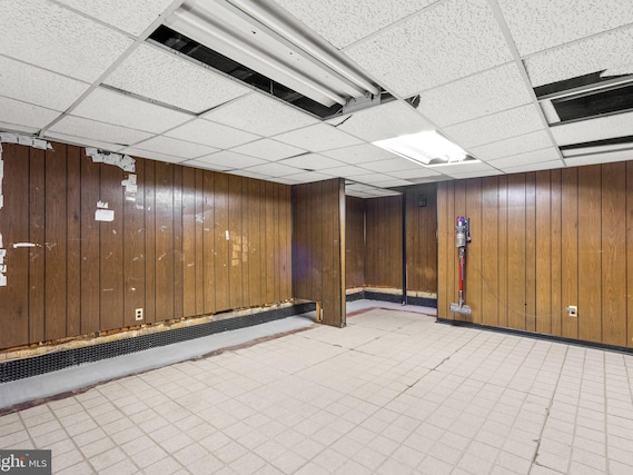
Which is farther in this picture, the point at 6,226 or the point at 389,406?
the point at 6,226

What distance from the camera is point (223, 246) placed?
5.31 m

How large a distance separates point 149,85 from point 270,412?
106 inches

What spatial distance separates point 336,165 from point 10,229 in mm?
3711

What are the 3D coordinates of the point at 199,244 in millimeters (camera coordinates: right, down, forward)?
(-1741, 99, 5025)

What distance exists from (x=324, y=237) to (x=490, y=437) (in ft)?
12.8

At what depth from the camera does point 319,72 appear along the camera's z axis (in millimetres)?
2206

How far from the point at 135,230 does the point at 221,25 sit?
3383mm

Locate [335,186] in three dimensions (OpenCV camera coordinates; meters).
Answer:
(0.33, -0.88, 5.65)

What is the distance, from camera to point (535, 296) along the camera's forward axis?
482 centimetres

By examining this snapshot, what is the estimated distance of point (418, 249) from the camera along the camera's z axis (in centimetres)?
741

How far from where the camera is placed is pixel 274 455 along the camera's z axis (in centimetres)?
227

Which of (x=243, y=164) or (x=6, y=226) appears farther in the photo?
(x=243, y=164)

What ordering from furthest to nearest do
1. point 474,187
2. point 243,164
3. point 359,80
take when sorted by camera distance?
point 474,187
point 243,164
point 359,80

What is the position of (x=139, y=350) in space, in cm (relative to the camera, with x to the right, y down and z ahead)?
(-230, 148, 440)

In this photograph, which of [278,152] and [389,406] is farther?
[278,152]

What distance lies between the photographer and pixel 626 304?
4.15 meters

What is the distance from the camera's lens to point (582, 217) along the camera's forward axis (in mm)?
4449

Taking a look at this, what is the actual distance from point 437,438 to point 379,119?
101 inches

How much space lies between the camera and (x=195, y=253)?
16.3ft

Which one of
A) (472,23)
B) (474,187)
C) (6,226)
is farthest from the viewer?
(474,187)

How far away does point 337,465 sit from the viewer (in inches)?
84.5

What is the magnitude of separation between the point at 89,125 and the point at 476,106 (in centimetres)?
341
